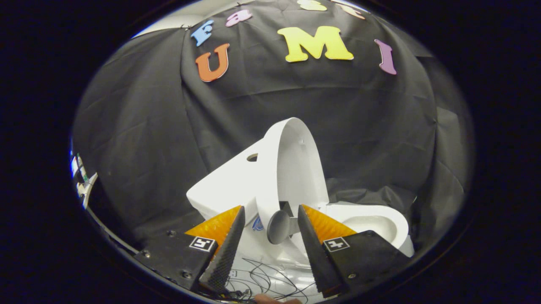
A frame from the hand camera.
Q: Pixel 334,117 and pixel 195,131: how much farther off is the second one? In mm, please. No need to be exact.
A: 235
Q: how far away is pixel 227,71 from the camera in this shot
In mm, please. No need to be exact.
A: 766
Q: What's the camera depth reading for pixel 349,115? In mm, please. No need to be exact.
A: 744
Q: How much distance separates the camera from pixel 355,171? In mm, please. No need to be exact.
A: 952
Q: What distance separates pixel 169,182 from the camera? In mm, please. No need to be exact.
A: 834
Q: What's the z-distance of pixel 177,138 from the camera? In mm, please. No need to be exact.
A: 890
